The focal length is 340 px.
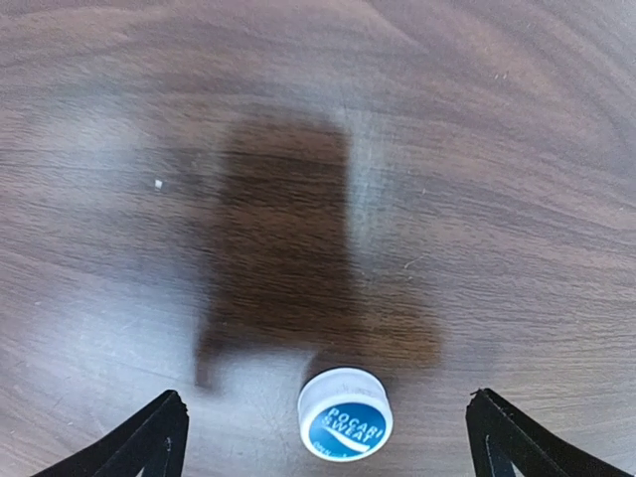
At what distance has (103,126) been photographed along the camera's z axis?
88mm

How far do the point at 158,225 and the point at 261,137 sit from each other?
41 millimetres

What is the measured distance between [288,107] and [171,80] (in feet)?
0.123

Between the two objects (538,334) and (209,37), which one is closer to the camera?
(209,37)

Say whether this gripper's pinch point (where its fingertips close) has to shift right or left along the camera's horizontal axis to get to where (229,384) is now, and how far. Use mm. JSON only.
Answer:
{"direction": "left", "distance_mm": 33}

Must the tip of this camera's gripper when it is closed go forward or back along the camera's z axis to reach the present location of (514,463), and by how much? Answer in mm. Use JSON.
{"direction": "back", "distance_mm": 29}

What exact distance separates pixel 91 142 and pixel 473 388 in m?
0.159

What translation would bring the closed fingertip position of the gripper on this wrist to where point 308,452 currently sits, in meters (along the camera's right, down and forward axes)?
(-0.007, 0.027, 0.018)

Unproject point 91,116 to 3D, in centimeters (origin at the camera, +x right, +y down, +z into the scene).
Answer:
(-7.5, -3.9, 8.7)

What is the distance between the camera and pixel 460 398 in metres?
0.110

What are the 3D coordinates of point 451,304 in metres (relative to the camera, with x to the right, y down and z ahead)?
(0.042, 0.022, 0.104)

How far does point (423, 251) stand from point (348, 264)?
24 mm

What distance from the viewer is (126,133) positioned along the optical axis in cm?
8.9

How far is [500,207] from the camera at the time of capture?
0.100 m

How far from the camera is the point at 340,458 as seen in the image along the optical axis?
3.69 inches

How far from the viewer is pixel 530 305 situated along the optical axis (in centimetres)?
10.7

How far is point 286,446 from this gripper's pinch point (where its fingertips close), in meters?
0.032

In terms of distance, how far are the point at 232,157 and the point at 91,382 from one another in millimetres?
101

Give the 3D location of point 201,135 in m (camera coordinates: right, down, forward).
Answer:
(-0.035, -0.029, 0.091)

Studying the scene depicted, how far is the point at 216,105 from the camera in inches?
3.54

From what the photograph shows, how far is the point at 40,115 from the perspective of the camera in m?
0.084

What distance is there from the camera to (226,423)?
10.5cm
